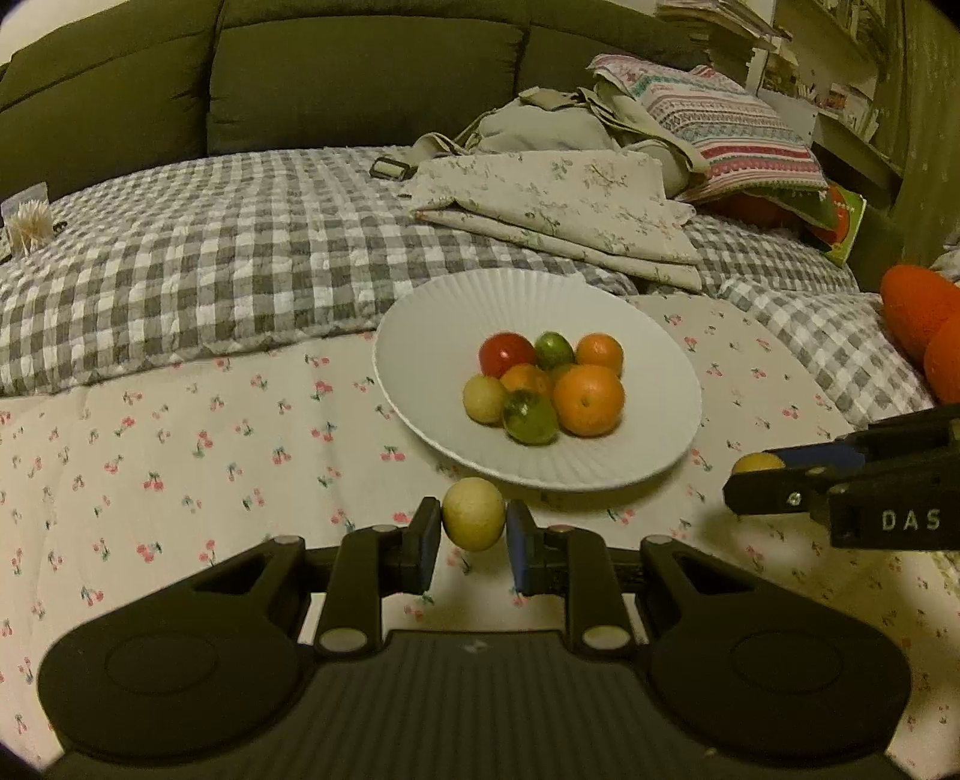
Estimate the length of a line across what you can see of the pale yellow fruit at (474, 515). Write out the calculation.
True size ≈ 2.6 cm
Opposite edges: (474, 477), (474, 552)
Apparent size = 552 - 477 = 75 px
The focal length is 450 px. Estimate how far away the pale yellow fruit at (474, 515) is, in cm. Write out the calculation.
Distance from the camera = focal length · true size / apparent size = 450 · 2.6 / 75 = 15.6 cm
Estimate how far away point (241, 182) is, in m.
0.459
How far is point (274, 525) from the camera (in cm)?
20.7
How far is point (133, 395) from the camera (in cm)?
25.6
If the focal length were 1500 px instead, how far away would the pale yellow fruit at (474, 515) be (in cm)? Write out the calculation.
Distance from the camera = focal length · true size / apparent size = 1500 · 2.6 / 75 = 52.0 cm
